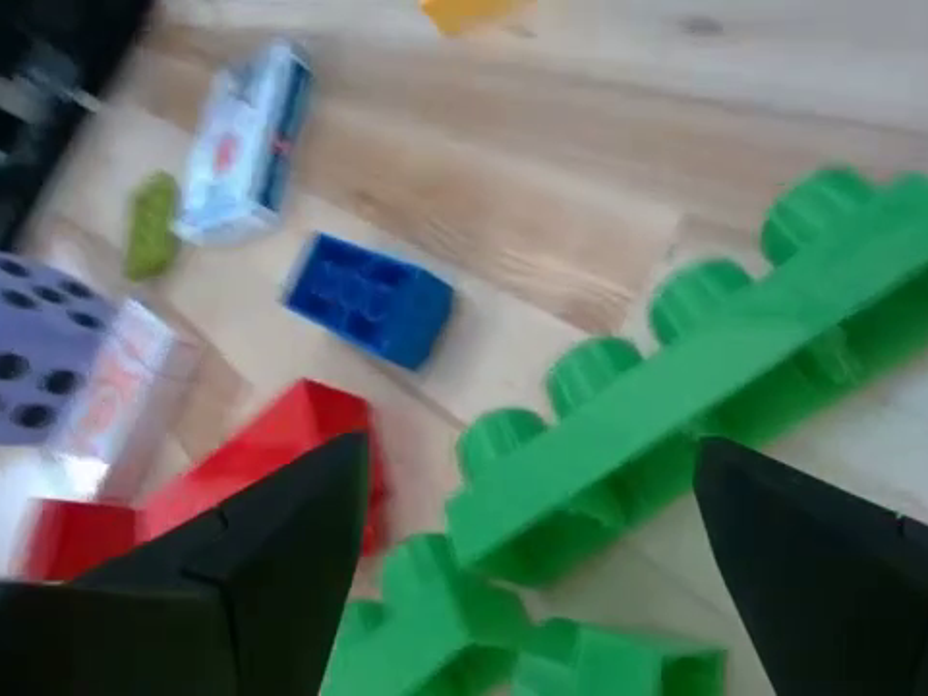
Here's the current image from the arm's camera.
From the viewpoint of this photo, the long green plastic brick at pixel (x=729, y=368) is 5in away.
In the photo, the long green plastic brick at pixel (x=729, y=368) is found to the right of the gripper.
